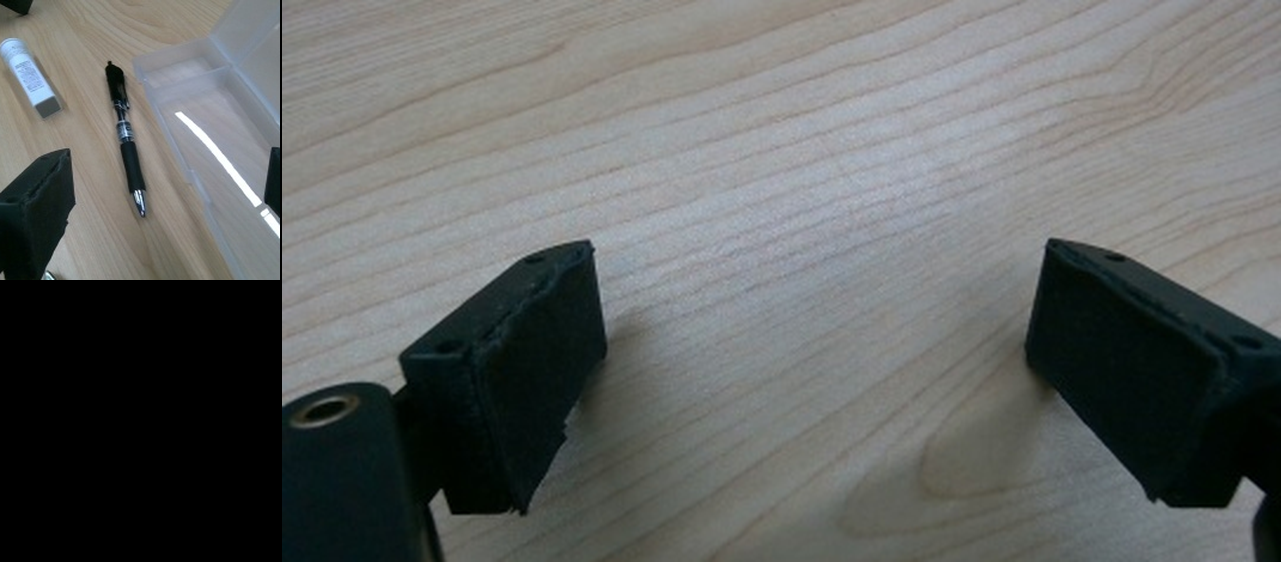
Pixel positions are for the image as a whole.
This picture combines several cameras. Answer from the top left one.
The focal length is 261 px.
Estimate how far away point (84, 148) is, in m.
0.199
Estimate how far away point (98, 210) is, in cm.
17.3
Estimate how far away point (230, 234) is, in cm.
15.9
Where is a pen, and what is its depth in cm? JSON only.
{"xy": [125, 134], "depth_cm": 19.1}
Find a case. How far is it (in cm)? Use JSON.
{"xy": [277, 100], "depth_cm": 19.6}
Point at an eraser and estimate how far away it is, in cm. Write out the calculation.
Pixel: (29, 78)
Edge pixels: (19, 83), (40, 69)
Size in the image = √((40 − 19)² + (83 − 69)²) = 25 px
Real size ≈ 2.1 cm
Distance = focal length × real size ÷ size in the image = 261 × 2.1 ÷ 25 = 21.9 cm
